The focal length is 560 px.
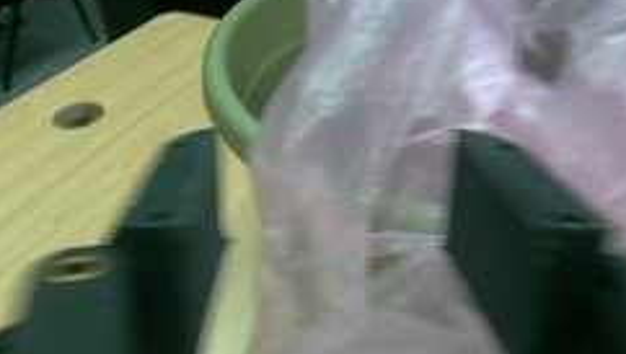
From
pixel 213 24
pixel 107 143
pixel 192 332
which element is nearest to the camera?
pixel 192 332

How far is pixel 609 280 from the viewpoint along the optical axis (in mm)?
74

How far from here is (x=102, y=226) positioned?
414mm

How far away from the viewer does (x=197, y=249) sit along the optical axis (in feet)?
0.260

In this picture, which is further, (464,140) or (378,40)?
(378,40)

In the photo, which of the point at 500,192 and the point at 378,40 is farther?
the point at 378,40

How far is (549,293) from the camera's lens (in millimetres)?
76

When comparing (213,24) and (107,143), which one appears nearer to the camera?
(107,143)

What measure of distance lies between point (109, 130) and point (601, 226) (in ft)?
1.635

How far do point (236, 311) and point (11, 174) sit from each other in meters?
0.252

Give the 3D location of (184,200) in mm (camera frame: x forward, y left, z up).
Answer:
(80, 18, -3)

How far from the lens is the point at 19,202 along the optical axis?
17.07 inches

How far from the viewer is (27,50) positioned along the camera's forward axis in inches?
79.99

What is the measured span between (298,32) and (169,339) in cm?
20.0

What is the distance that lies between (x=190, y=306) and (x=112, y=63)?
1.965ft

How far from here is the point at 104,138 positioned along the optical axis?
1.654 feet

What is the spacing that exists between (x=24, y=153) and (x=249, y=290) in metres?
0.264

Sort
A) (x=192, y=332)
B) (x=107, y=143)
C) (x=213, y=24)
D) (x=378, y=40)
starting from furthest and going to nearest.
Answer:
(x=213, y=24) → (x=107, y=143) → (x=378, y=40) → (x=192, y=332)

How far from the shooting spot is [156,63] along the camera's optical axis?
0.619 metres

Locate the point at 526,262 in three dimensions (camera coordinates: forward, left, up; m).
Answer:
(0.077, -0.029, -0.012)

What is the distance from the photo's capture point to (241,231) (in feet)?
1.337

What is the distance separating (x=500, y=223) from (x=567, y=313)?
0.015 metres

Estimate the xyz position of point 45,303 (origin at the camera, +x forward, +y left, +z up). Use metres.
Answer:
(0.064, 0.031, -0.015)
